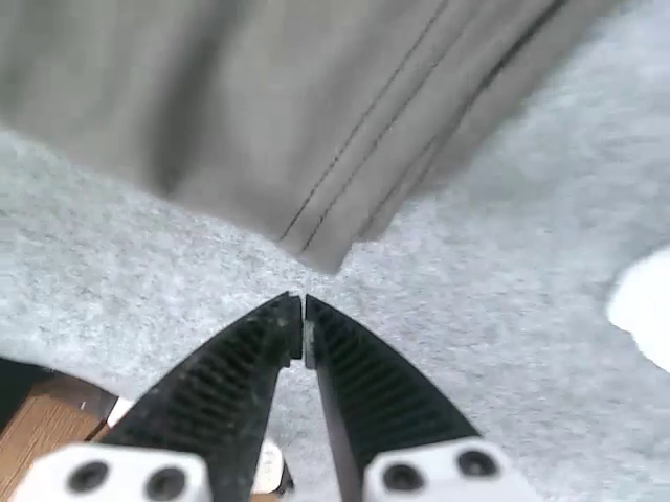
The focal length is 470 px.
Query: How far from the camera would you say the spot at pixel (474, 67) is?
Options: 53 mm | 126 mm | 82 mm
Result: 126 mm
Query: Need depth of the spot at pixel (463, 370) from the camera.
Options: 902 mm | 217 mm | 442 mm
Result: 217 mm
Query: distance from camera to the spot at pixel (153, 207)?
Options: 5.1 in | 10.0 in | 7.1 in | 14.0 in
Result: 7.1 in
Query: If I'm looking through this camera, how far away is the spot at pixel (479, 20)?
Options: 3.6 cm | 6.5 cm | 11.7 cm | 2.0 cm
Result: 11.7 cm
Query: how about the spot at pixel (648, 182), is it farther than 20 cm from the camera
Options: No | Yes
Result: No
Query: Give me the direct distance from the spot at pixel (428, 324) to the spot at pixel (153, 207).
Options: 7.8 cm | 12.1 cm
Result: 12.1 cm
